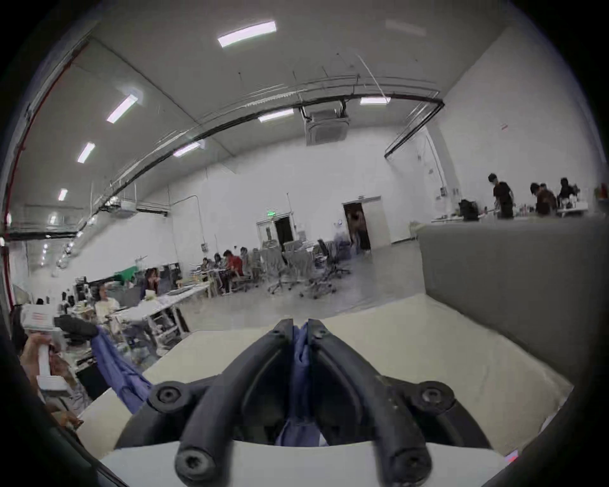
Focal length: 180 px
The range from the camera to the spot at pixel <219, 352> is 0.99 metres.
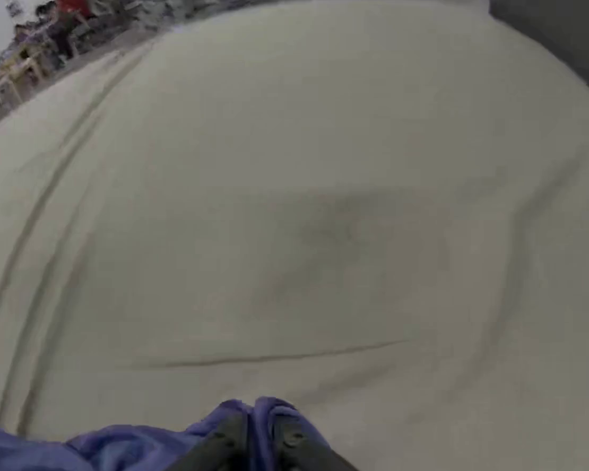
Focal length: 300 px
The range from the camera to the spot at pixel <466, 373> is 0.20 metres.
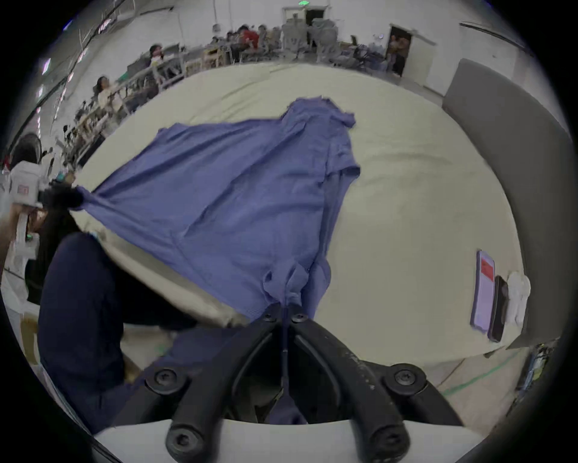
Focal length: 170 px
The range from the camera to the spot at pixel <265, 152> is 0.27 metres.
